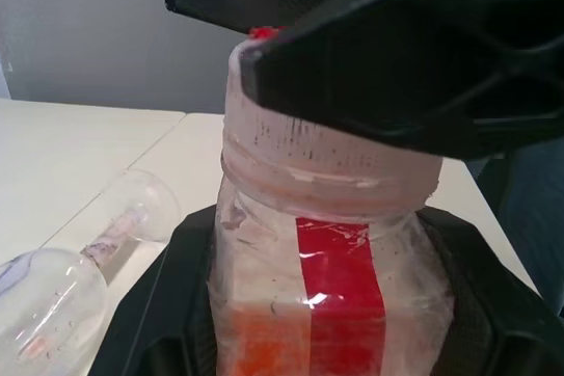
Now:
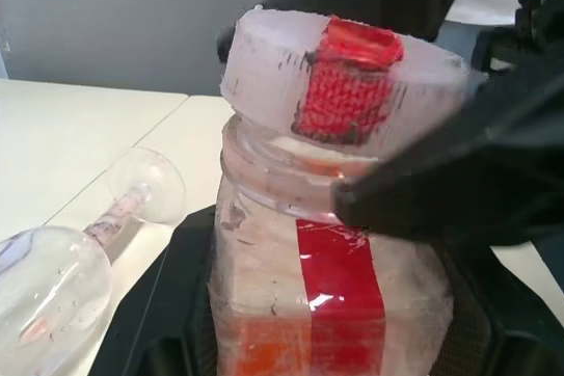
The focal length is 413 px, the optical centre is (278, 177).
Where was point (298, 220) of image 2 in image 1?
moved
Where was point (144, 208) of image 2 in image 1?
[140, 227]
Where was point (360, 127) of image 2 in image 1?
moved
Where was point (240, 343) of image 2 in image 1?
moved
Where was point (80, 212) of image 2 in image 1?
[78, 232]
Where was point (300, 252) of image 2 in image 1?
moved
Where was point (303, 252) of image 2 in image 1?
moved
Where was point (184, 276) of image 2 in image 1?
on the gripper
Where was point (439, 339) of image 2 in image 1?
on the gripper
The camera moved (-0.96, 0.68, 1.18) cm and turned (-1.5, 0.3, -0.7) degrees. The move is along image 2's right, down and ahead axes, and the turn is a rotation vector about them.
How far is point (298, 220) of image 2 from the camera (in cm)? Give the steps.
In image 1: it moved, so can't triangulate
Depth: about 6.7 cm
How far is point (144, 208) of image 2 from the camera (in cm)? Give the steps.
In image 1: (140, 227)
Lens distortion: small
With the camera's turn undone = (140, 227) rotated by (1.5, -0.3, 0.7) degrees = (137, 214)
Shift in x = 137 - 144 = -7 px, too small to triangulate
Depth: about 34.5 cm
